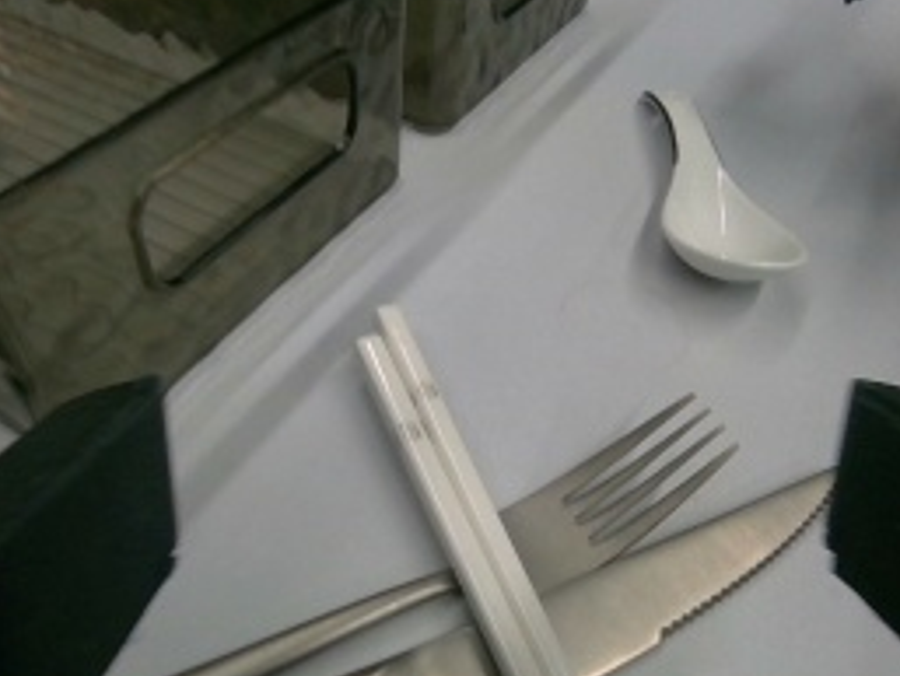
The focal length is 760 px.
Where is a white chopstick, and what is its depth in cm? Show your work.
Location: (520, 635)
Endpoints: (457, 566), (508, 541)
Span in pixels = √((508 − 457)² + (566 − 541)²) = 57 px
Actual span ≈ 1.3 cm
Depth = focal length × actual span ÷ span in pixels = 760 × 1.3 ÷ 57 = 17.3 cm
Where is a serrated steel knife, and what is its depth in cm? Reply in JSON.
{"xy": [618, 607], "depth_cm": 16.6}
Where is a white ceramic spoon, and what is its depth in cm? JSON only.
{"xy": [730, 239], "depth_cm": 24.5}
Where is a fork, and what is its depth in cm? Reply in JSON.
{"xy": [590, 513], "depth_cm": 18.2}
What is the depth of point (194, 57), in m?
0.299
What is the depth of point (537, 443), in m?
0.196
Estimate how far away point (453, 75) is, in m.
0.276
